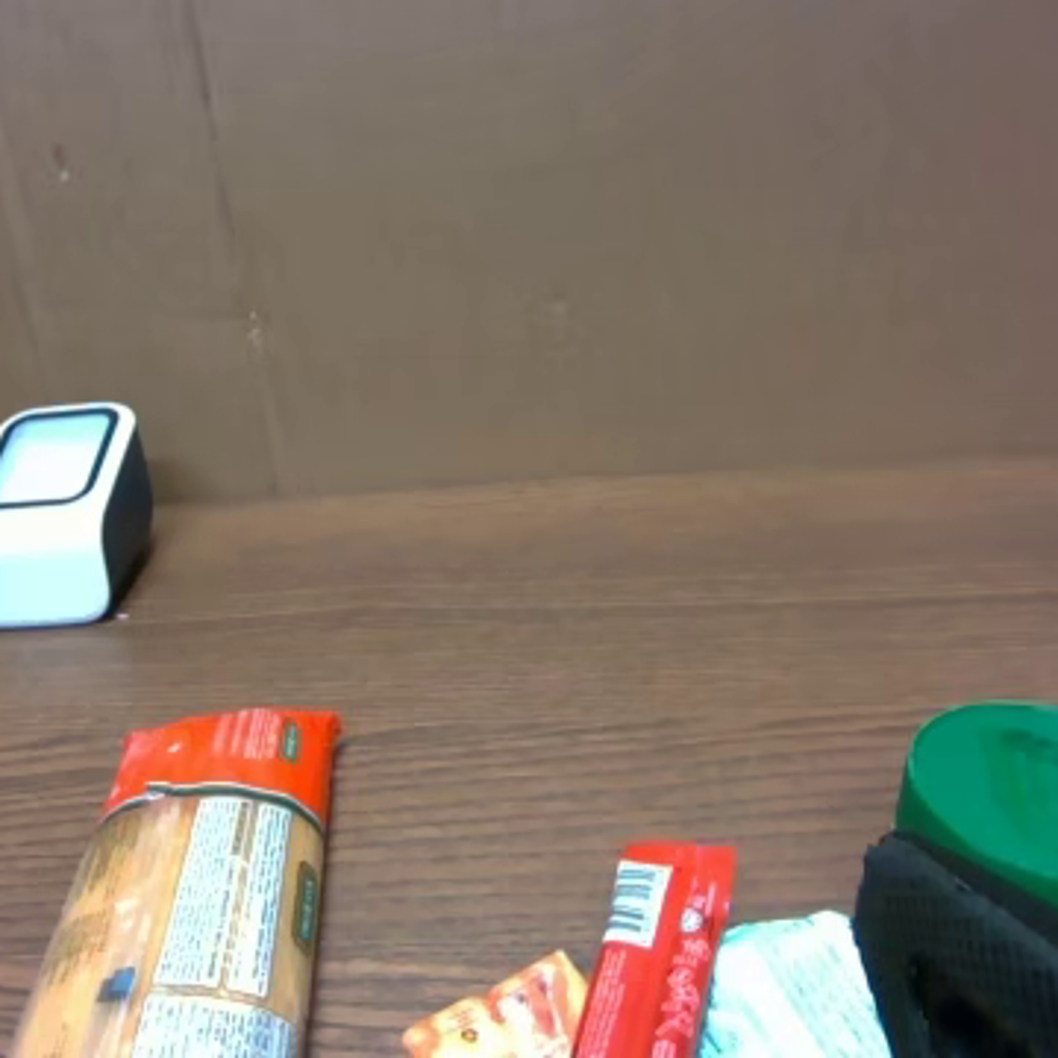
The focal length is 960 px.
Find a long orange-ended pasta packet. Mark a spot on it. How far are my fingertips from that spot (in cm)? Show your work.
Where the fingertips would meet: at (403, 875), depth ≈ 9.5 cm
Long orange-ended pasta packet: at (183, 944), depth ≈ 27.5 cm
Ahead = object depth - fingertip depth = 27.5 - 9.5 = 18.0 cm
Right of the fingertips ≈ -6.4 cm
Down from the fingertips ≈ 8.7 cm
Total distance = √(ahead² + right² + down²) = √(18.0² + (-6.4)² + 8.7²) = 21.0 cm
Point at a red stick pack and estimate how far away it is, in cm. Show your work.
Position in the image: (671, 894)
Opposite edges: (603, 940), (709, 965)
Size in the image = √((709 - 603)² + (965 - 940)²) = 109 px
Real size ≈ 2.8 cm
Distance = focal length · real size / size in the image = 960 · 2.8 / 109 = 24.7 cm
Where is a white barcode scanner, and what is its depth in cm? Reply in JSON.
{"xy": [51, 524], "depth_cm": 50.9}
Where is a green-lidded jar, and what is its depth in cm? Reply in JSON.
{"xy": [1044, 792], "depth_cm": 22.8}
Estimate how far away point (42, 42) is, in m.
0.55
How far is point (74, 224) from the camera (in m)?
0.60
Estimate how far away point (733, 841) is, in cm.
33.2
